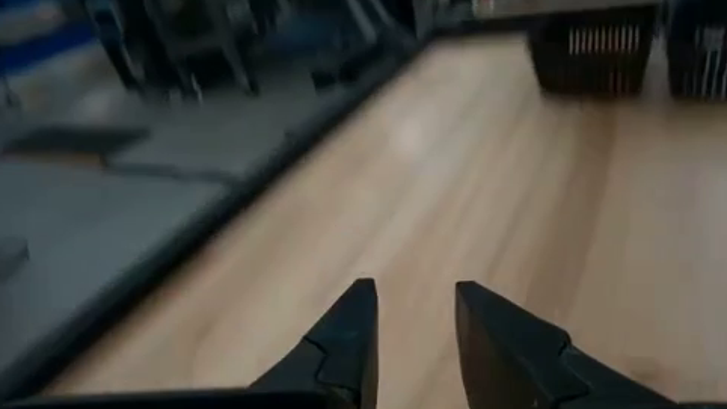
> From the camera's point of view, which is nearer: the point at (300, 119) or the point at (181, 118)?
the point at (300, 119)
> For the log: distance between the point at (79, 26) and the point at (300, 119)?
2.44 metres
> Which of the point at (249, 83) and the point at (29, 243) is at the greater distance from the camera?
the point at (249, 83)
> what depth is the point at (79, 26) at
4.12 metres
